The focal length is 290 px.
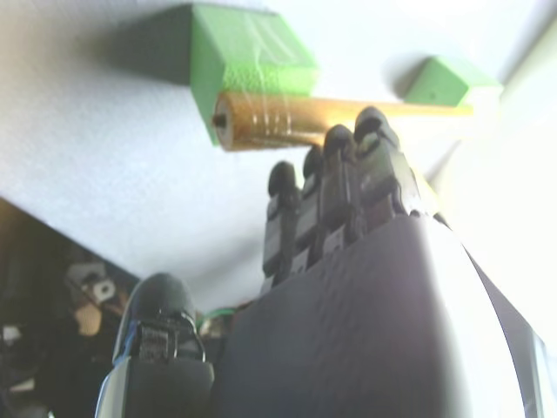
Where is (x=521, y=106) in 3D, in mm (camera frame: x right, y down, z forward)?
(321, -166, 405)

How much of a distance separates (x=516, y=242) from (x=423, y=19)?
1.316 feet

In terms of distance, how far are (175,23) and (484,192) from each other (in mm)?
521

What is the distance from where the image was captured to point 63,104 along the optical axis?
17.5cm

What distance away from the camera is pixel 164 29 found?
0.551 ft

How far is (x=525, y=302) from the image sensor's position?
49.3 cm

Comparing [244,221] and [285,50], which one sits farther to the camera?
[244,221]

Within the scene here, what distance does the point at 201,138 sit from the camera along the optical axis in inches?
9.69

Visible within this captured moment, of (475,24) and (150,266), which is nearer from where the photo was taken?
(475,24)

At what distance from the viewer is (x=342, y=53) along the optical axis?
0.24m

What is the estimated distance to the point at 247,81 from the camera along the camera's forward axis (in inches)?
5.97

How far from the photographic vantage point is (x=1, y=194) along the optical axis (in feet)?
0.67

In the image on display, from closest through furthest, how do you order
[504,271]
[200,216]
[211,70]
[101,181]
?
[211,70] < [101,181] < [200,216] < [504,271]

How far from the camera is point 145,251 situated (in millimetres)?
362

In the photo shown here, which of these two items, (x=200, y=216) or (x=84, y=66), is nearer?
(x=84, y=66)

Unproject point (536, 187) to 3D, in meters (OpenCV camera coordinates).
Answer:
(0.360, -0.053, 0.427)

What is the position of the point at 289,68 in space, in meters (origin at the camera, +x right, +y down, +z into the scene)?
(-0.005, -0.085, 0.158)

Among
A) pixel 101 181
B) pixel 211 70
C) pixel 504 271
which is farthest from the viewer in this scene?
pixel 504 271

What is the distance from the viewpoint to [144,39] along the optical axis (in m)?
0.17

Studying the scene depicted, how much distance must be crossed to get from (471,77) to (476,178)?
27.6 centimetres

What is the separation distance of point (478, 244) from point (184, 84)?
0.55 metres

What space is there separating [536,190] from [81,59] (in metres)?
0.56

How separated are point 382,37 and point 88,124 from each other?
241 mm
